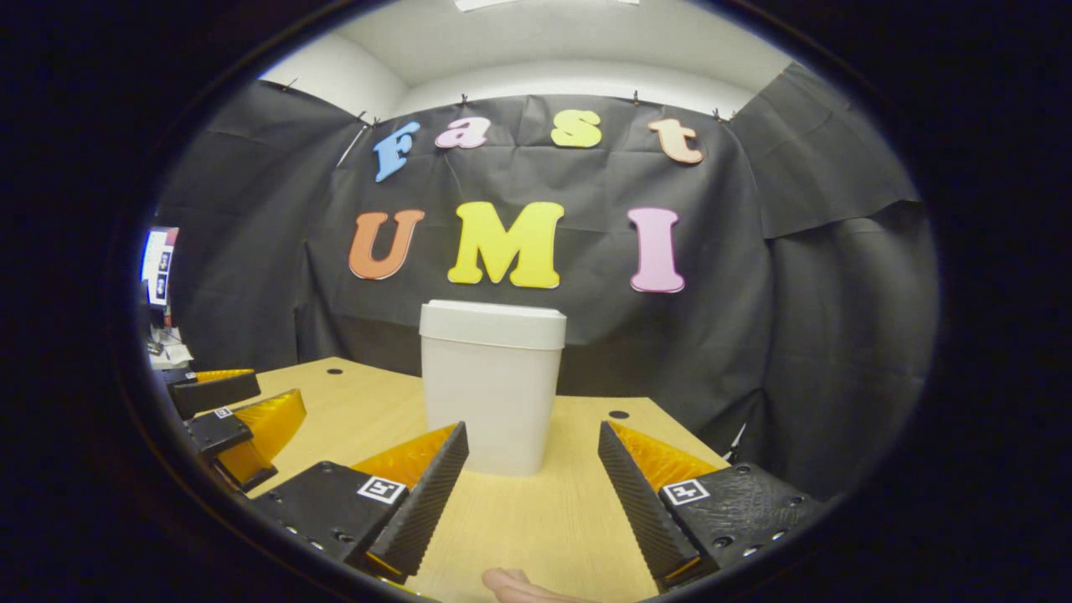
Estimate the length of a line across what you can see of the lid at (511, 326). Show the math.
Actual size ≈ 19.4 cm
Edge pixels: (421, 318), (564, 331)
Apparent size = √((564 - 421)² + (331 - 318)²) = 144 px
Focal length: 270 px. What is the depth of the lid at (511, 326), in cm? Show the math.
Depth = focal length × actual size / apparent size = 270 × 19.4 / 144 = 36.4 cm
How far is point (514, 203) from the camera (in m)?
0.805
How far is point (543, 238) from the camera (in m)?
0.790
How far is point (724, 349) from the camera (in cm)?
71.2
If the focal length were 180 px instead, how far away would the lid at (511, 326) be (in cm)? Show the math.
Depth = focal length × actual size / apparent size = 180 × 19.4 / 144 = 24.2 cm
